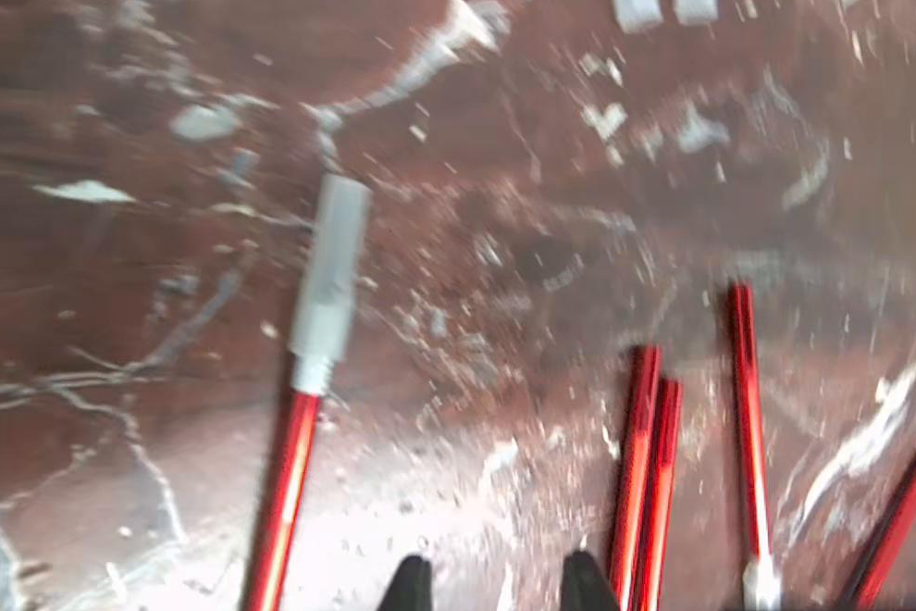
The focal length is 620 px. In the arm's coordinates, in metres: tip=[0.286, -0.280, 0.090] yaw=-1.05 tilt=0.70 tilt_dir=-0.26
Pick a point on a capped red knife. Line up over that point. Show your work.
Capped red knife: pixel (282, 518)
Where the gripper would land: (346, 440)
Offset right in the image: about -0.016 m
Offset up in the image: about -0.015 m
Image right, in the arm's axes = (cos(yaw), sin(yaw)) = (cos(-1.05), sin(-1.05)) = (0.498, -0.867)
Image up, in the arm's axes = (-sin(yaw), cos(yaw)) = (0.867, 0.498)
Move = offset right * image right + offset up * image up = -0.016 * (0.498, -0.867) + (-0.015) * (0.867, 0.498) = (-0.021, 0.006) m
Goal = tip + move = (0.286, -0.280) + (-0.021, 0.006) = (0.265, -0.274) m
Length of the move = sqrt((-0.021)^2 + 0.006^2) = 0.022 m
Lined up already (within 0.02 m)? 0.022 >= 0.02, so no
